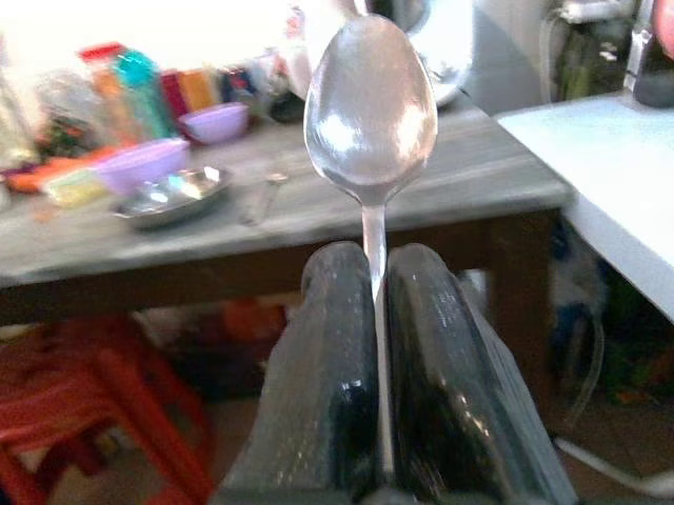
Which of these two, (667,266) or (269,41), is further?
(269,41)

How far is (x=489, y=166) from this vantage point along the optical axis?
16.88 inches

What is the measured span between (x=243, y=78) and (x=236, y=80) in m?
0.02

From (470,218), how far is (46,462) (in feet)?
3.65

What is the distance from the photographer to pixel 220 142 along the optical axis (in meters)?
0.84

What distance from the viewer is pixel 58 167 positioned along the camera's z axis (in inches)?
32.22

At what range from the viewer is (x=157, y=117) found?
76.3 cm

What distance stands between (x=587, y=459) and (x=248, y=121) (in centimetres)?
95.2

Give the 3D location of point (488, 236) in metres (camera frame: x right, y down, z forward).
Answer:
(0.138, -0.010, 0.389)

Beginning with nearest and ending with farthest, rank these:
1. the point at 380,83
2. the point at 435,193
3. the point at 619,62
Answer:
1. the point at 380,83
2. the point at 435,193
3. the point at 619,62

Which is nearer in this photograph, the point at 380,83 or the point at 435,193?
the point at 380,83

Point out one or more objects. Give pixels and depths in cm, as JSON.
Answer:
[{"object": "spoon", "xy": [371, 105], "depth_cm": 11.8}]

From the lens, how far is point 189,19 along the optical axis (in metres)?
0.90

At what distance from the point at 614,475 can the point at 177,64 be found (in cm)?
120.2

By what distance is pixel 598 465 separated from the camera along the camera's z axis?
79.5 cm

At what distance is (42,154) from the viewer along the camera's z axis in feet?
2.96

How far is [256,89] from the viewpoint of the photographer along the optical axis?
0.92 metres

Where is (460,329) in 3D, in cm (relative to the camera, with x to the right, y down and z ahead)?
(1.8, 1.2, 6.4)
